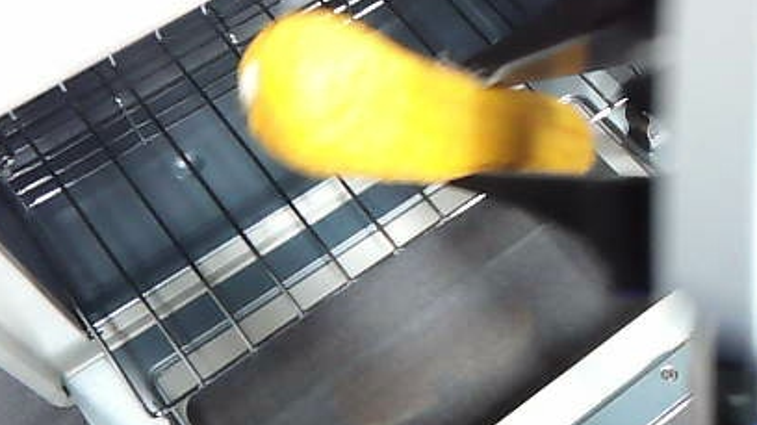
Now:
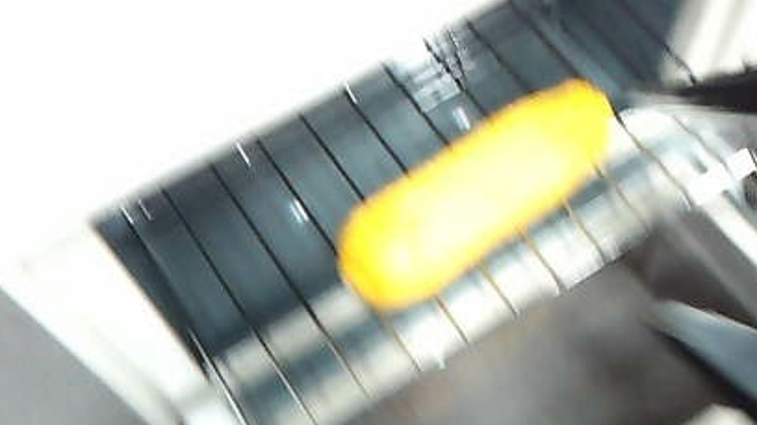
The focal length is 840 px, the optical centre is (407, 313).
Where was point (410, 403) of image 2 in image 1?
[304, 350]
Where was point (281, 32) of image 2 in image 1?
out of view
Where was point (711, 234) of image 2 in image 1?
[596, 169]
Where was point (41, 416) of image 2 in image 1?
out of view
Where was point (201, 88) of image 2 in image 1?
[28, 19]
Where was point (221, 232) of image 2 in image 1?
[97, 183]
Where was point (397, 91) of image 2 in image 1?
hidden
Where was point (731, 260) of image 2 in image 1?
hidden
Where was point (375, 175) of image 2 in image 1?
hidden
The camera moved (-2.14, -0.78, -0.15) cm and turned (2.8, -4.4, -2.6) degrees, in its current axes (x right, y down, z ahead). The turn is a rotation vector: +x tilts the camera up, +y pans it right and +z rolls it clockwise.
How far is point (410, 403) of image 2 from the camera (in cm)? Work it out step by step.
Same point in image 1: (304, 350)
Lens distortion: small
With the camera's turn undone = (304, 350) rotated by (-2.8, 4.4, 2.6) degrees = (366, 388)
Disparity in x = 366 - 410 = -44 px
Pixels from centre = 366 - 407 = -41 px
Depth = (focal length · move right - pixels from centre · move ahead) / disparity = (840 · (-2.14) - (-41) · (-0.15)) / (-44) = (-1797.6 - 6.15) / (-44) = -1803.75 / (-44) = 41.0 cm
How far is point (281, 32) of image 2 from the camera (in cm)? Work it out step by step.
Same point in image 1: out of view, so can't triangulate
Estimated depth ≈ 24.4 cm
